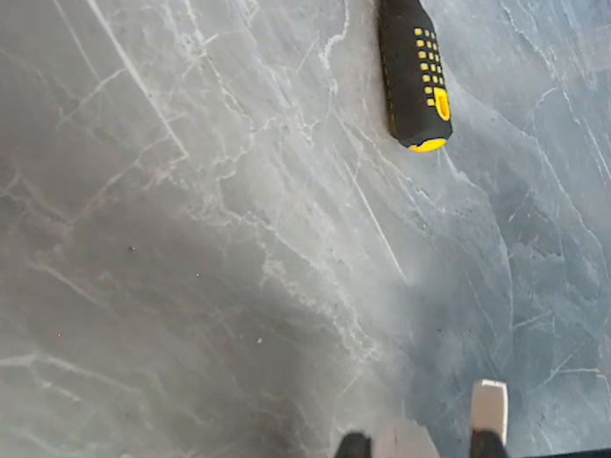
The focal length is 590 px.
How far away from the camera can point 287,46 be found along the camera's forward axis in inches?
9.45

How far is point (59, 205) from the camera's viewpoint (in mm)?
176

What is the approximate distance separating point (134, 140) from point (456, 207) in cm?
19.2

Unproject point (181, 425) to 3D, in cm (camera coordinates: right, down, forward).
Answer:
(-3.4, 5.3, 19.8)

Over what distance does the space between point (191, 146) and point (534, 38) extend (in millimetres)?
340

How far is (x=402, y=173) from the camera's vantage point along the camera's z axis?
0.291 m

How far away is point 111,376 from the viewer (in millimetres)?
184

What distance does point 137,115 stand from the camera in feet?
0.634

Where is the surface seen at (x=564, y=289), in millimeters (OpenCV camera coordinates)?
(197, 43, 429)

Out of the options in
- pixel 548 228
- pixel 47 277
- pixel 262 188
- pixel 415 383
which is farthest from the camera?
pixel 548 228

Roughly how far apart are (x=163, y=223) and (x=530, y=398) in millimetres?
270

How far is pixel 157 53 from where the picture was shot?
0.653 ft

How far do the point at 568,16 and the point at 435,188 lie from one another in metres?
0.318

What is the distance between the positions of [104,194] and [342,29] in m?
0.133

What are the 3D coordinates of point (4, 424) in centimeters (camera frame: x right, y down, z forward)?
(-6.8, 4.1, 16.6)

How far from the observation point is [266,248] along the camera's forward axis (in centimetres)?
22.6

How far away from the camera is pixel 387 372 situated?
0.884ft

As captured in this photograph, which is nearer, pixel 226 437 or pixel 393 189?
pixel 226 437

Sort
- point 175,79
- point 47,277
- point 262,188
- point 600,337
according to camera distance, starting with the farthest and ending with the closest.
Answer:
point 600,337
point 262,188
point 175,79
point 47,277

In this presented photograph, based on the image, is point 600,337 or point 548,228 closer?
point 548,228

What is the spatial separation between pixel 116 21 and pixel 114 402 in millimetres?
103

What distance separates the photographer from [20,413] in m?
0.168

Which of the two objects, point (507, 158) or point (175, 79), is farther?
point (507, 158)
